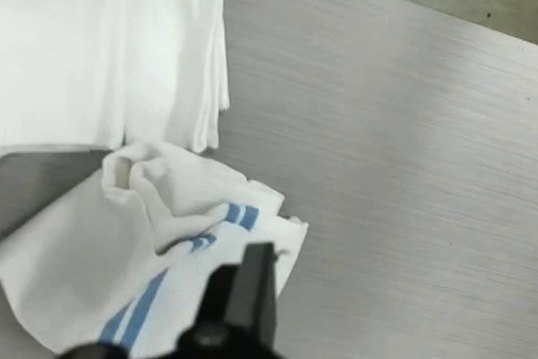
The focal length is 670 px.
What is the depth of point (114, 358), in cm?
10.6
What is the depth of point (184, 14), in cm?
43.1
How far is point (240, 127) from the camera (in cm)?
46.5
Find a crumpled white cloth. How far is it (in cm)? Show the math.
Position in the image: (91, 257)
Opposite edges: (15, 316), (266, 186)
Size in the image = √((266 - 15)² + (316 - 186)²) = 283 px
Actual size ≈ 19.4 cm
Distance = focal length · actual size / size in the image = 670 · 19.4 / 283 = 45.9 cm
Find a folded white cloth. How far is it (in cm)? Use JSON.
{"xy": [28, 36], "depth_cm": 40.6}
